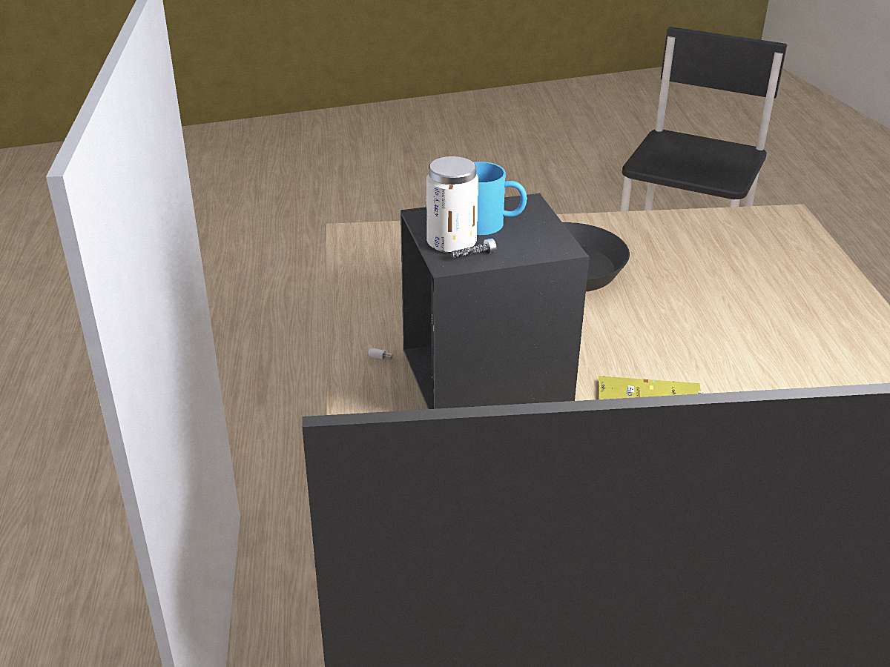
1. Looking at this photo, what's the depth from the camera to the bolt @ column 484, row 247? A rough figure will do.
1.6 m
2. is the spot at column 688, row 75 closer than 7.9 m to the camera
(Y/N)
Y
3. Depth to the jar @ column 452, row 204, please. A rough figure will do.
1.5 m
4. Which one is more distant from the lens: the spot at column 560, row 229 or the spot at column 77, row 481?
The spot at column 77, row 481
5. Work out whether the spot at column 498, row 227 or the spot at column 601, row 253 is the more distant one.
The spot at column 601, row 253
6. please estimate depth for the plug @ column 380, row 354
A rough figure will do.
1.8 m
